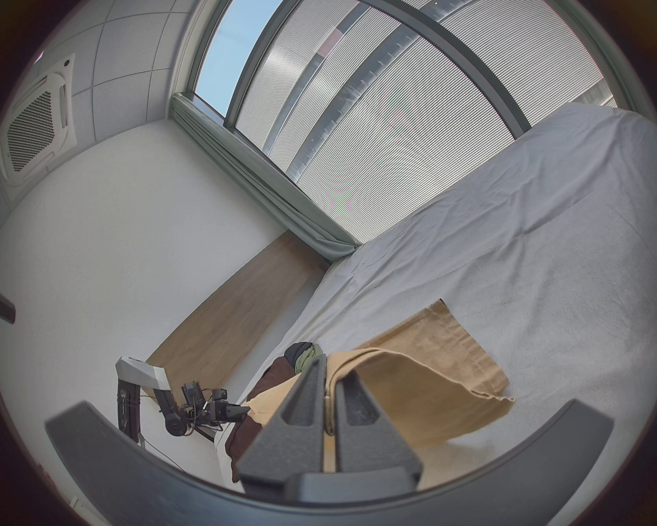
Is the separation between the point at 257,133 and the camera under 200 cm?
yes
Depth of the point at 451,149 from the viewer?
roughly 76.4 cm
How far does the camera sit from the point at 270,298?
roughly 113.3 cm
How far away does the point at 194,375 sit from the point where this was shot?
roughly 68.7 cm
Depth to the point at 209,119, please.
roughly 110.2 cm
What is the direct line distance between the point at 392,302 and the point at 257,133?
roughly 160.9 cm
